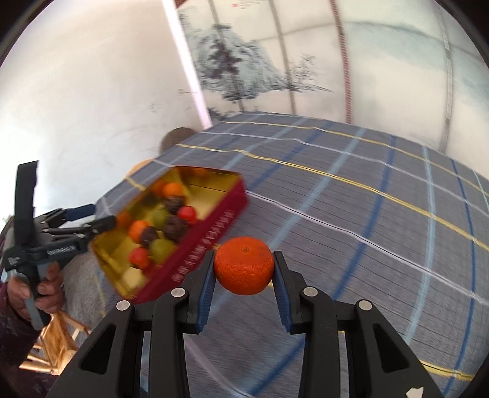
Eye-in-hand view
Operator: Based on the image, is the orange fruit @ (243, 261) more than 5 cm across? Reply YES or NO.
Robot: NO
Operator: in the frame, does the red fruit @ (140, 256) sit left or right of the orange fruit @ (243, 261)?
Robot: left
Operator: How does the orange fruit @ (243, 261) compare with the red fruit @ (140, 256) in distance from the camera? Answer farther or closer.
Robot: closer
